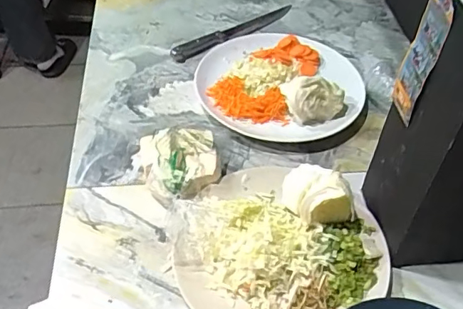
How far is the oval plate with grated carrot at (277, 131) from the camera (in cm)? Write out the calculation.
Opposite edges: (194, 89), (366, 89)
Physical size: about 27.5 cm
Apparent size = 366 - 194 = 172 px
Focal length: about 510 px
Depth = focal length * physical size / apparent size = 510 * 27.5 / 172 = 81.5 cm
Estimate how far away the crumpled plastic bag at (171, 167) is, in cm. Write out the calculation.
Opposite edges: (132, 164), (211, 132)
Physical size: about 11.5 cm
Apparent size = sqrt((211 - 132)^2 + (164 - 132)^2) = 85 px
Depth = focal length * physical size / apparent size = 510 * 11.5 / 85 = 69.0 cm
